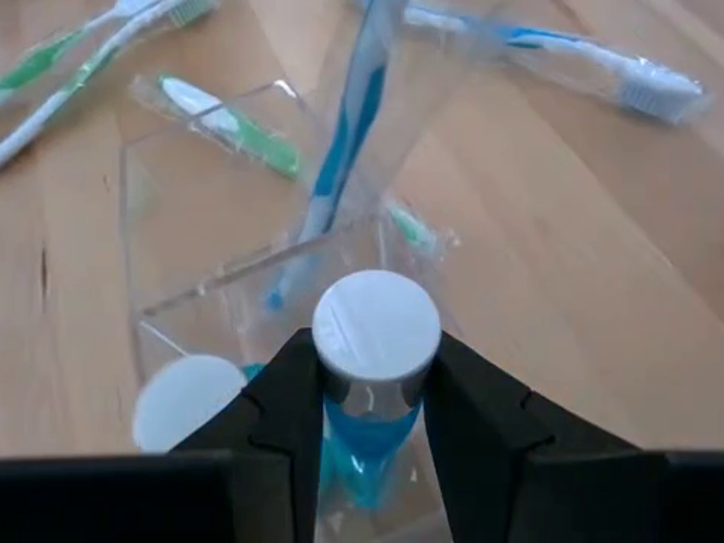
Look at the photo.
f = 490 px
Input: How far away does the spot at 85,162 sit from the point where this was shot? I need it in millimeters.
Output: 244
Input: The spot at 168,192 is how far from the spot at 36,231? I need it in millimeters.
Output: 68
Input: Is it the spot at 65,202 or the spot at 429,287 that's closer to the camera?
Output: spot at 429,287
